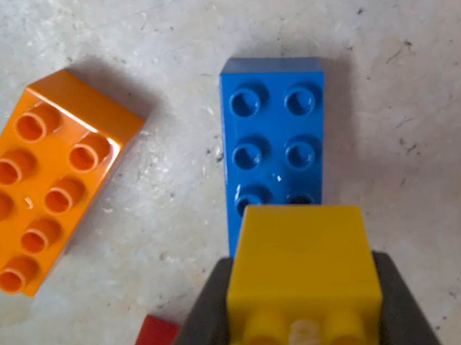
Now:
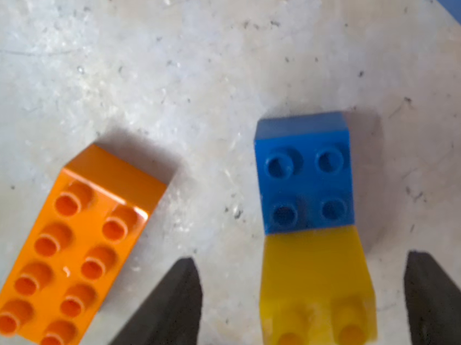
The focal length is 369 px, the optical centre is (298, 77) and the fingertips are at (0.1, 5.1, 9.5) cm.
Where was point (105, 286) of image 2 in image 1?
[72, 222]
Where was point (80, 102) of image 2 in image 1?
[50, 22]
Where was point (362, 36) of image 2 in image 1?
out of view
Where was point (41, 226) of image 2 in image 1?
[1, 151]
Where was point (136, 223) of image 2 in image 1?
[107, 154]
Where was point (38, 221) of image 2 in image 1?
out of view
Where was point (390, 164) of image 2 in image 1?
[385, 112]
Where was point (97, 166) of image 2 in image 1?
[67, 92]
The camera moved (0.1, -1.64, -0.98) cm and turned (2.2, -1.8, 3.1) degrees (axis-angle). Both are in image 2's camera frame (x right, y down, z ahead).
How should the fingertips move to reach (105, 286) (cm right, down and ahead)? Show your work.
Match in image 1: (72, 222)
Lens distortion: small, but non-square pixels can throw off triangulation
Depth: about 12.9 cm
Right of the camera: about -6.8 cm
Down from the camera: about 6.8 cm
Offset = (right, down, depth) - fingertips = (-6.8, 6.8, 12.9) - (0.1, 5.1, 9.5) = (-6.9, 1.7, 3.4) cm
Between the fingers? no
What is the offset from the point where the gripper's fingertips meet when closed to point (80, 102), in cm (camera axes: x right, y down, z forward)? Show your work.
Match in image 1: (50, 22)
Lens distortion: small, but non-square pixels can throw off triangulation
Depth: about 13.5 cm
Right of the camera = (x - centre x) * depth / focal length = (80 - 298) * 13.5 / 369 = -8.0 cm
Down from the camera = (y - centre y) * depth / focal length = (102 - 77) * 13.5 / 369 = 0.9 cm
Offset = (right, down, depth) - fingertips = (-8.0, 0.9, 13.5) - (0.1, 5.1, 9.5) = (-8.1, -4.2, 4.0) cm
Between the fingers? no
